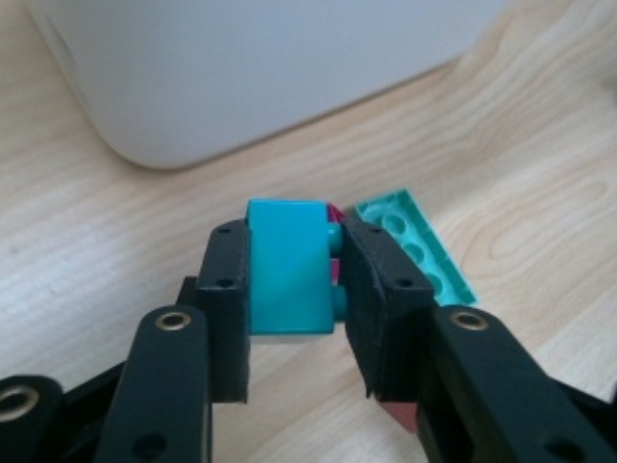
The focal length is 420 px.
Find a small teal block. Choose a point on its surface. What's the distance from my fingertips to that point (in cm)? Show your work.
Where the fingertips would meet: pixel (290, 259), depth ≈ 11.4 cm
Small teal block: pixel (392, 211), depth ≈ 20.7 cm
Forward = object depth - fingertip depth = 20.7 - 11.4 = 9.3 cm
Right of the fingertips ≈ 5.8 cm
Down from the fingertips ≈ -1.8 cm
Total distance = √(forward² + right² + down²) = √(9.3² + 5.8² + (-1.8)²) = 11.1 cm
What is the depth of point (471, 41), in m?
0.247
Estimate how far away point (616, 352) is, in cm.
20.2
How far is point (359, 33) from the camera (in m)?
0.176
